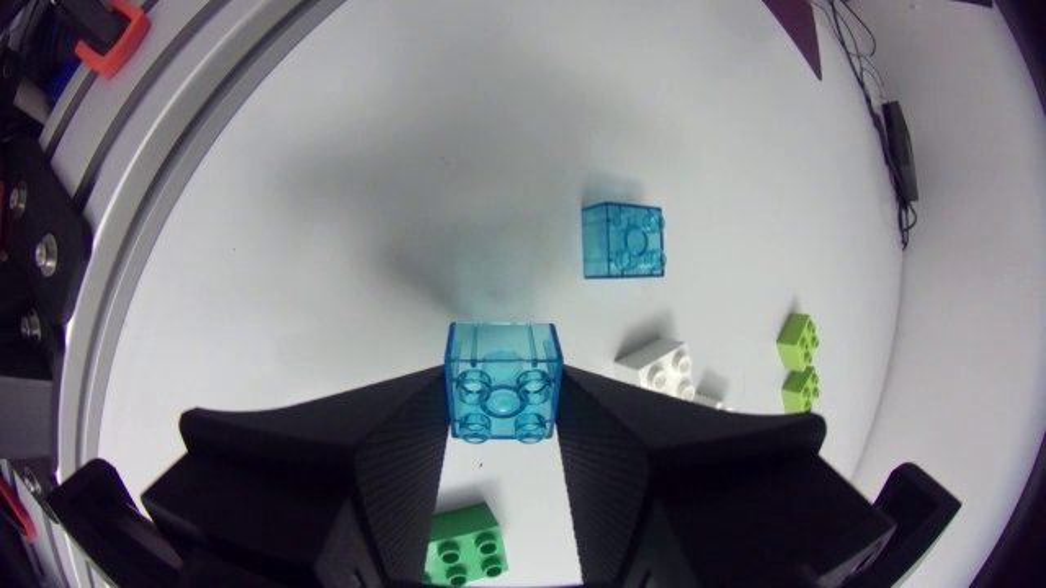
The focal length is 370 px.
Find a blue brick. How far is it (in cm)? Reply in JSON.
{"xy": [502, 374], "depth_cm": 9.2}
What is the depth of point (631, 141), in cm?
17.0
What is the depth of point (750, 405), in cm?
20.9
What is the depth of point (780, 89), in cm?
23.5
